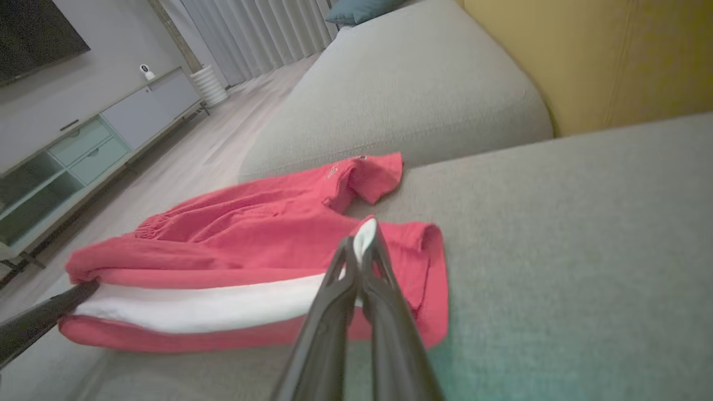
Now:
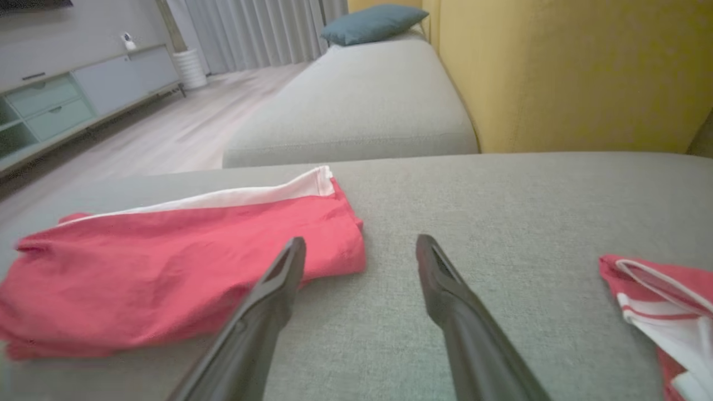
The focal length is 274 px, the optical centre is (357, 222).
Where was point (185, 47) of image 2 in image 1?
[199, 65]
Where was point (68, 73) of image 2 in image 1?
[97, 116]
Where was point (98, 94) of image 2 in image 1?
[129, 129]
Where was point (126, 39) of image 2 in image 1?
[144, 70]
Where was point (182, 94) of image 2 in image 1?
[207, 113]
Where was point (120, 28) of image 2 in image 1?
[137, 61]
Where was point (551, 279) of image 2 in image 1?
out of view
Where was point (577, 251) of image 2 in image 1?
out of view
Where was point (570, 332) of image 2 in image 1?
out of view
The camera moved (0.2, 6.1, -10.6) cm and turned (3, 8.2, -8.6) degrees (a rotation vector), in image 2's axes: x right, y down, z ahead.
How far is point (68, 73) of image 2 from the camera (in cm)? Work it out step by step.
Match in image 1: (97, 116)
Lens distortion: too large to triangulate
Estimated depth ≈ 170.0 cm
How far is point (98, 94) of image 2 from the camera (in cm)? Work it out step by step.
Match in image 1: (129, 129)
Lens distortion: too large to triangulate
Estimated depth ≈ 190.3 cm
